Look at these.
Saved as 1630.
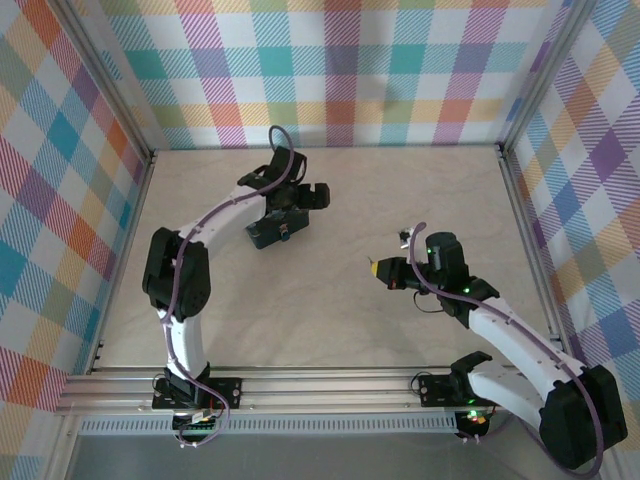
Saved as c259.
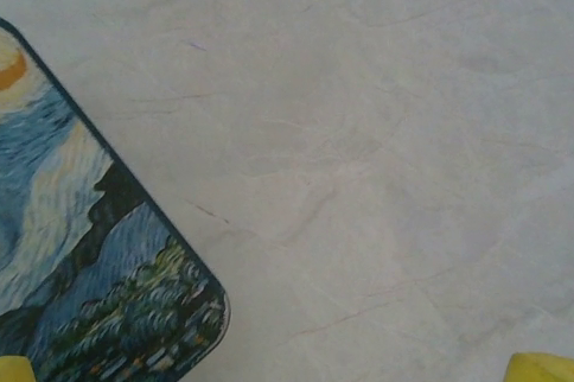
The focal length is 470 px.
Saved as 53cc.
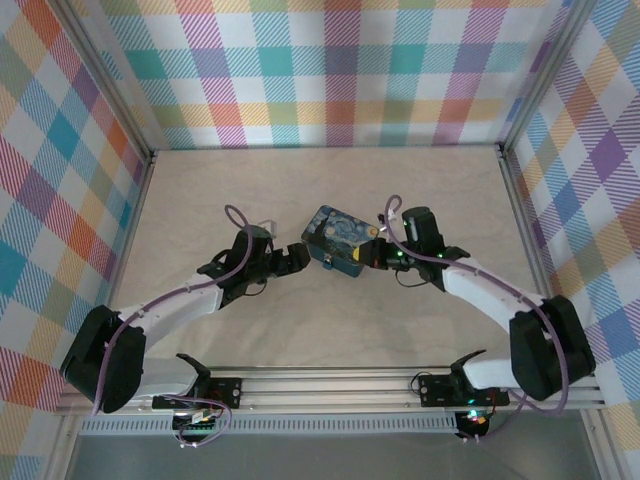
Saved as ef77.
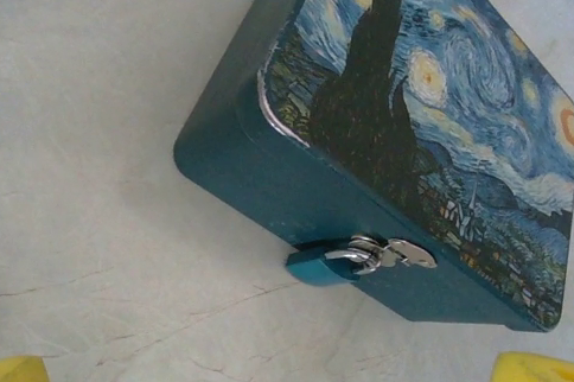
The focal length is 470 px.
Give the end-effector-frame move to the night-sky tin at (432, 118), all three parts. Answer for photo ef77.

About 2.5 inches right, 1.0 inches up and 4.1 inches forward.

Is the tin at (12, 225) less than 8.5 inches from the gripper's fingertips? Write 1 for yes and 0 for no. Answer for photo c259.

1

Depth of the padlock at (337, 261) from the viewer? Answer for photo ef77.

Roughly 7.8 inches.

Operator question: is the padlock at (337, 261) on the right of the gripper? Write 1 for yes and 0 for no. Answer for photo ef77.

1

